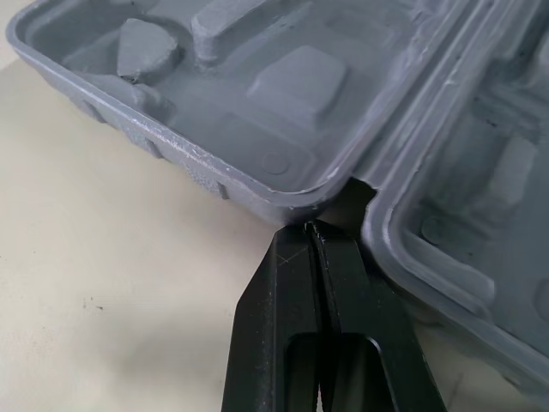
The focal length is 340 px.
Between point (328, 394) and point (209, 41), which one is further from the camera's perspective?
point (209, 41)

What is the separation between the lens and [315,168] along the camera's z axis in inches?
3.86

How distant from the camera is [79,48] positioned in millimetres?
113

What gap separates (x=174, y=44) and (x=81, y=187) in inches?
2.23

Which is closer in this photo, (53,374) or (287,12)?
(53,374)

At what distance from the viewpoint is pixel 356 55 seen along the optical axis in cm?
12.3

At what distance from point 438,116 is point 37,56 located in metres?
0.120

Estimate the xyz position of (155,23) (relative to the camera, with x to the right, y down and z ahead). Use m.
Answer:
(-0.043, -0.066, 0.122)

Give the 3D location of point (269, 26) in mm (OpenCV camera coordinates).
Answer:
(-2, -67, 126)

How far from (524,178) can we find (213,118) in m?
0.097

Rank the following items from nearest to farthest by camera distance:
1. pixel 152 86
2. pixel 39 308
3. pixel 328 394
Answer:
pixel 328 394, pixel 39 308, pixel 152 86

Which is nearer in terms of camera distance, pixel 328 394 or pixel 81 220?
pixel 328 394

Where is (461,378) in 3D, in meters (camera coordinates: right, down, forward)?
(0.045, 0.042, 0.081)

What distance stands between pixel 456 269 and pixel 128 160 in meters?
0.093

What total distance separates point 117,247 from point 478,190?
106mm

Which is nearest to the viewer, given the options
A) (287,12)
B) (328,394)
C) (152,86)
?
(328,394)

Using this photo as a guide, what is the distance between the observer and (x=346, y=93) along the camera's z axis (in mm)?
113

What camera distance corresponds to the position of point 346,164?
0.285ft

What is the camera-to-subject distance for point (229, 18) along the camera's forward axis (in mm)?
120

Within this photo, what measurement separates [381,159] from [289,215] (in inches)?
1.16

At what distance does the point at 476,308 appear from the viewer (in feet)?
0.223

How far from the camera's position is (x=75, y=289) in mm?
89

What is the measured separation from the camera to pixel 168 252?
9.4cm
